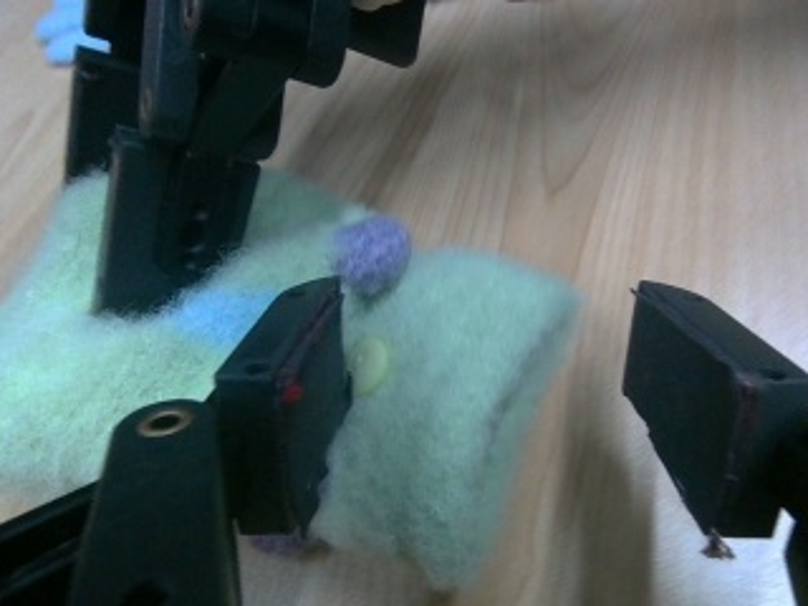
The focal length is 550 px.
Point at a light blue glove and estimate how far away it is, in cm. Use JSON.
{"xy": [59, 29], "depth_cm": 25.8}
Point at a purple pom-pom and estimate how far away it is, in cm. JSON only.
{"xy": [372, 258], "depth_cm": 11.8}
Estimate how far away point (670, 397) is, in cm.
8.3
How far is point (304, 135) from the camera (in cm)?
19.0
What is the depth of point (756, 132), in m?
0.157
